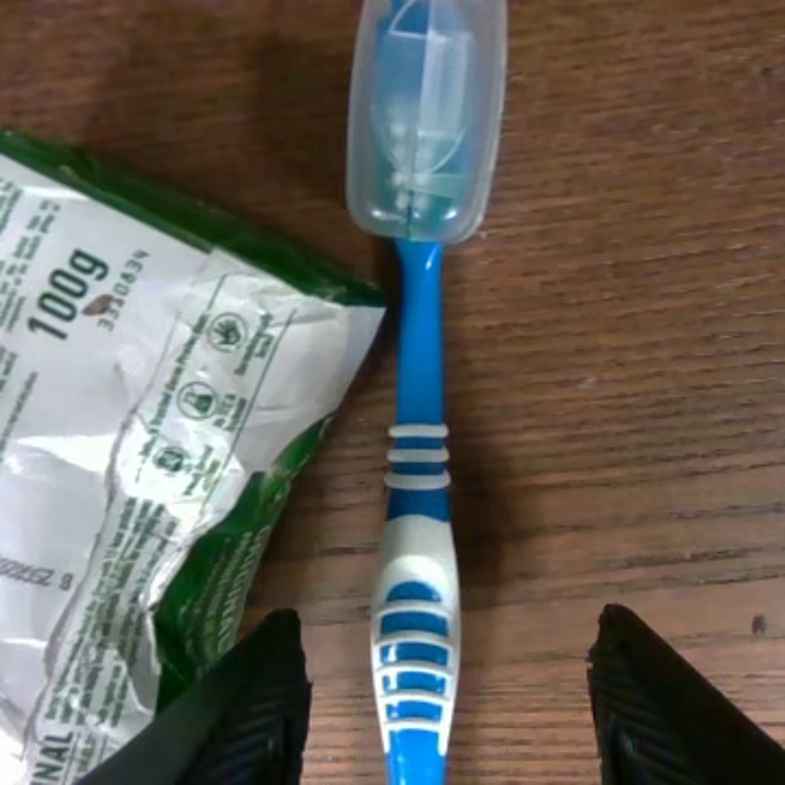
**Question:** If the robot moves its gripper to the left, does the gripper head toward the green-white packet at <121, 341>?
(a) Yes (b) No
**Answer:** a

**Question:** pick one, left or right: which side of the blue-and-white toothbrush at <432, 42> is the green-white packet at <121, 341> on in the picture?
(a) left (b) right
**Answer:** a

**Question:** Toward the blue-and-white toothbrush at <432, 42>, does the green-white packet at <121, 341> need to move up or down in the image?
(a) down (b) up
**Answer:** b

